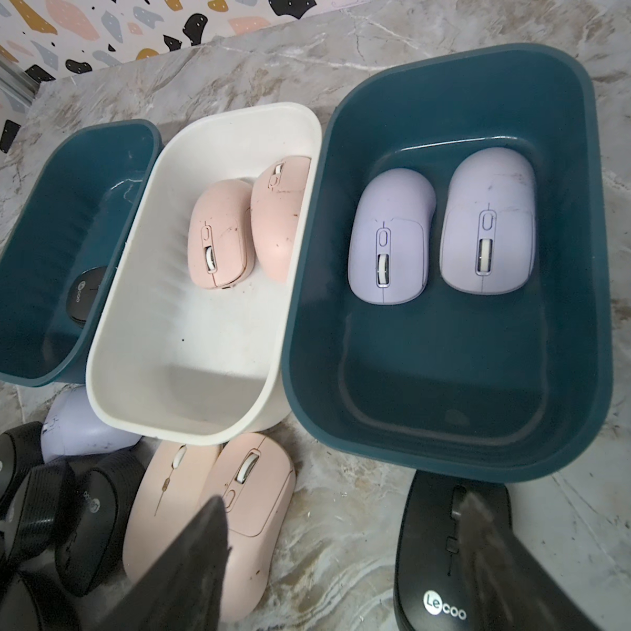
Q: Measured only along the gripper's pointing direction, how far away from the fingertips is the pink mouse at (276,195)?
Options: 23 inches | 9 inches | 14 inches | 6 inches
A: 9 inches
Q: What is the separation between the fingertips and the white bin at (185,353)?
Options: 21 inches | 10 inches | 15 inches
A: 10 inches
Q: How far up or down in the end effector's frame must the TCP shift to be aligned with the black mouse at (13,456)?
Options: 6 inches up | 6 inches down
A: 6 inches down
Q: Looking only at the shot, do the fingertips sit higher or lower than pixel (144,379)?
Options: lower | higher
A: lower
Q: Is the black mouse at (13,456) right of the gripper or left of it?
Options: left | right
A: left
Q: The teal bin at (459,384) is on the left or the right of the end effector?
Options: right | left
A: right
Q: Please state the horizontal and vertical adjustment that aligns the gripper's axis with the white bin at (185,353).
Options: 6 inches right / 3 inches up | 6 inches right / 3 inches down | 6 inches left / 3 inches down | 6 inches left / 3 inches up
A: 6 inches left / 3 inches down
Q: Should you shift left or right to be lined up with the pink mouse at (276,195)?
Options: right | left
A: left
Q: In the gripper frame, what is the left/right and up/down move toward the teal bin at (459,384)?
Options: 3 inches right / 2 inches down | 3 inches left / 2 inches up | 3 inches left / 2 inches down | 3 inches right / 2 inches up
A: 3 inches right / 2 inches down
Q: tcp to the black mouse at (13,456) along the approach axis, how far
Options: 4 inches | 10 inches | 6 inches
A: 6 inches
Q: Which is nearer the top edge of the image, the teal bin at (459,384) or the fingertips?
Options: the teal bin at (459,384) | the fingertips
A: the teal bin at (459,384)
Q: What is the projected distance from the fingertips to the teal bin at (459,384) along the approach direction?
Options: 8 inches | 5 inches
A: 5 inches
